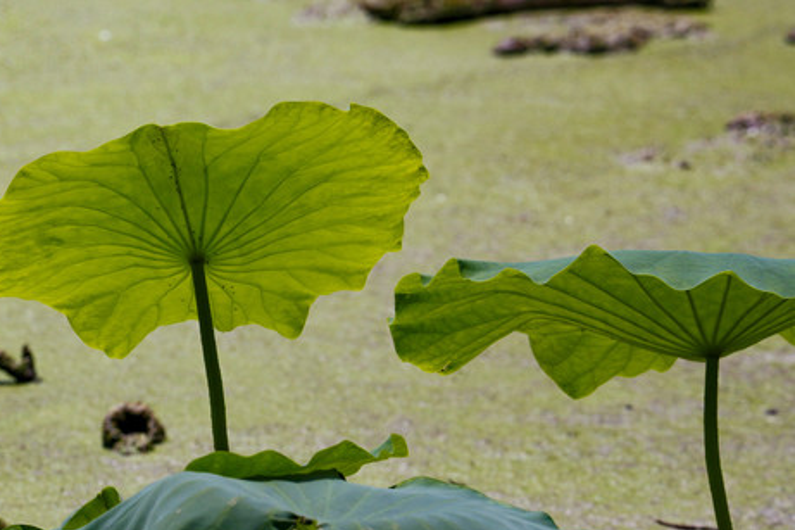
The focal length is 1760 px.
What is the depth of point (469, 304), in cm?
169.3
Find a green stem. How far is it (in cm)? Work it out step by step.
Position in the image: (211, 356)
Endpoints: (197, 258), (223, 449)
Size in the image = sqrt((223 - 197)^2 + (449 - 258)^2) = 193 px
True size ≈ 18.4 cm
Distance = focal length * true size / size in the image = 1760 * 18.4 / 193 = 167.8 cm
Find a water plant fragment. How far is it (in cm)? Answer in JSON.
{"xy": [200, 216], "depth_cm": 167.0}
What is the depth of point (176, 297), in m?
1.843
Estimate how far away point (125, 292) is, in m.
1.820
